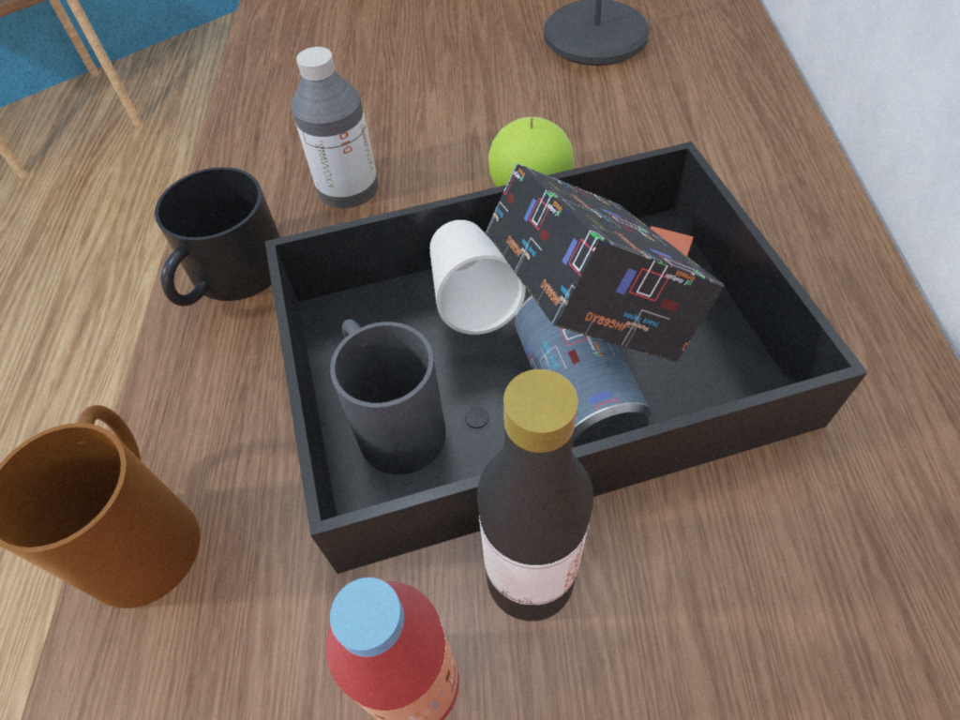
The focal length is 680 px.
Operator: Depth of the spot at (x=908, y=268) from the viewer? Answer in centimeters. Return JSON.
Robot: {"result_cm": 61.2}
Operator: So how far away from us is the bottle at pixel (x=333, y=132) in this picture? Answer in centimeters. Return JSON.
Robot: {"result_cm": 60.7}
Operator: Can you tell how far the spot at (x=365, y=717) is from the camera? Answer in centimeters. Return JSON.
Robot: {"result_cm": 41.7}
